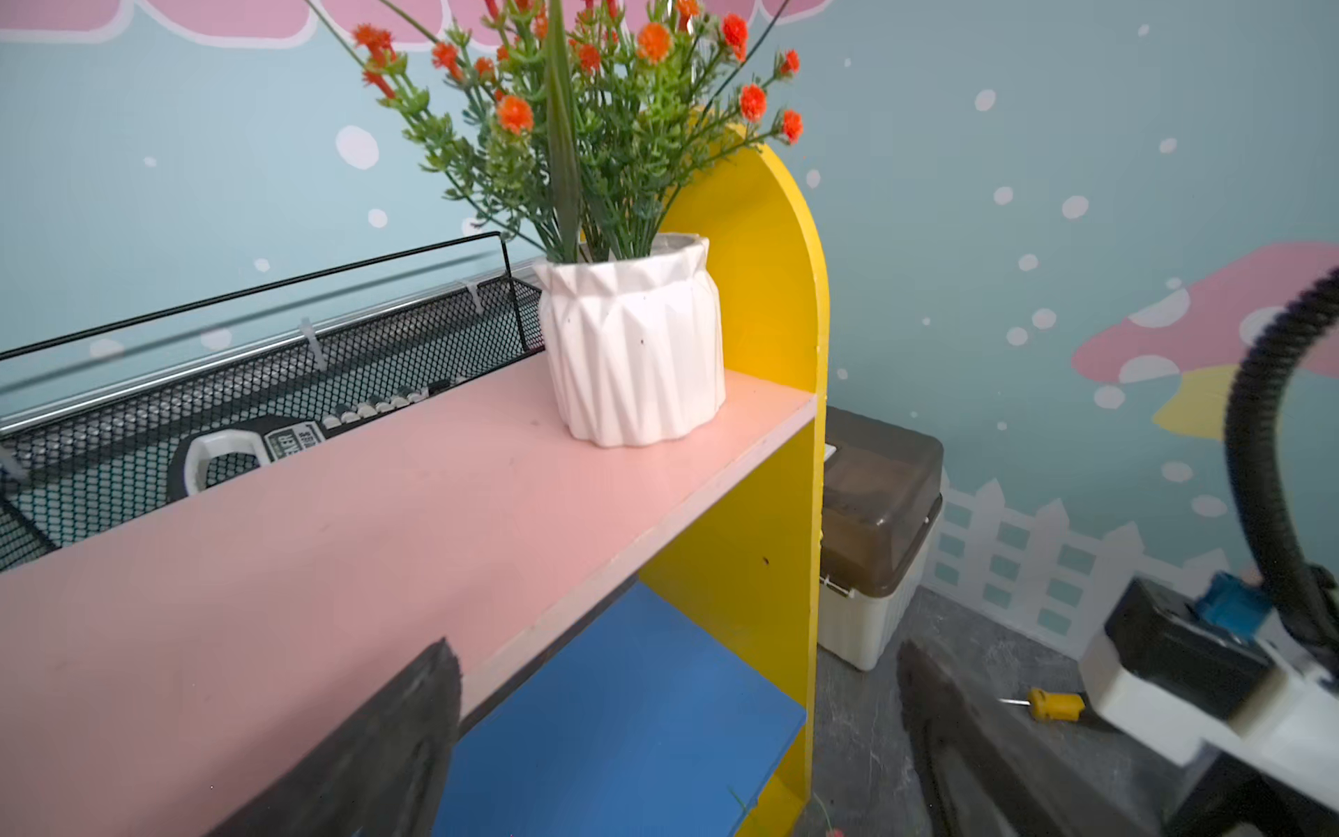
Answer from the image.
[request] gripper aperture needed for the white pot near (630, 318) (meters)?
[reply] 0.080 m wide.
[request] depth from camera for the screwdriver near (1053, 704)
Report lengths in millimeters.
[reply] The camera is 462 mm from the screwdriver near (1053, 704).
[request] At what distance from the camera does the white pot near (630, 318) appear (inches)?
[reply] 7.7 in.
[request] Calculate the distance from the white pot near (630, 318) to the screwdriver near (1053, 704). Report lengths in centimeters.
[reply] I'd say 56.8 cm.
